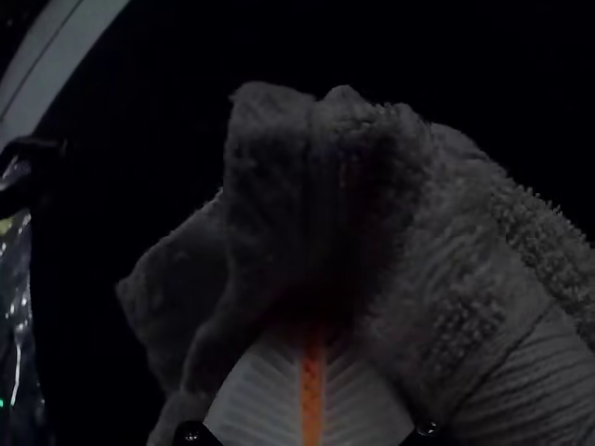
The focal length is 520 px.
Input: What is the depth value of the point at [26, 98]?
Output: The point at [26, 98] sits about 0.449 m away.
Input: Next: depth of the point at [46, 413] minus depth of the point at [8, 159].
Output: Just about -0.140 m.
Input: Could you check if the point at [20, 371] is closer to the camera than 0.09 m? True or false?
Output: False
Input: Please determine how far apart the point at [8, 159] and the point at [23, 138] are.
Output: It's about 0.029 m.
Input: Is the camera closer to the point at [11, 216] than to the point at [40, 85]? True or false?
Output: True
